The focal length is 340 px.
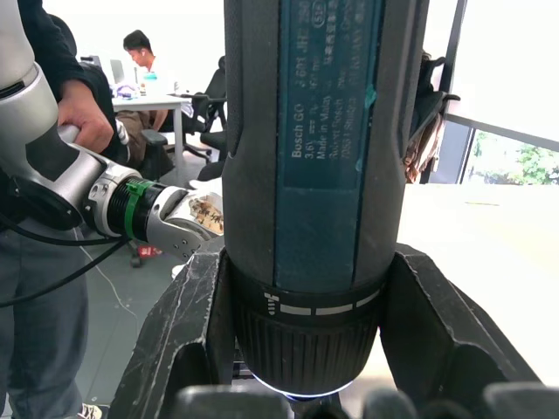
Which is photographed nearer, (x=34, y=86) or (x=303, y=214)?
(x=303, y=214)

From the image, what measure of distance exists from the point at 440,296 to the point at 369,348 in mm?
31

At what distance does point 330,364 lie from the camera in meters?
0.079

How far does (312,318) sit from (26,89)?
0.890 feet

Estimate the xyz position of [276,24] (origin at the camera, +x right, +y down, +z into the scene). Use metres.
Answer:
(0.000, -0.030, 0.055)

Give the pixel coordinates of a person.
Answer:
(85, 115)

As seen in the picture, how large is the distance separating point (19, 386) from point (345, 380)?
933 millimetres

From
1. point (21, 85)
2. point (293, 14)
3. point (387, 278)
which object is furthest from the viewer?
point (21, 85)

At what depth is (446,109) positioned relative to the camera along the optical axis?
1.328 m

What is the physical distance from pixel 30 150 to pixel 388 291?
0.292 metres

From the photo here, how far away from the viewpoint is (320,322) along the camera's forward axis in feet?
0.233

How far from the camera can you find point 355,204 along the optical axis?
0.062 metres

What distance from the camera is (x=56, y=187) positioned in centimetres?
28.0

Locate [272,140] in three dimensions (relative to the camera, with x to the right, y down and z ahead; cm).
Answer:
(-0.1, -1.2, 6.0)

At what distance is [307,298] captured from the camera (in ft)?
0.222

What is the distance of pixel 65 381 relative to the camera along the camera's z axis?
77.5 centimetres

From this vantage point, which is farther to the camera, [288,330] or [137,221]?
[137,221]

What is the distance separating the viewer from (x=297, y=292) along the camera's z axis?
68 millimetres
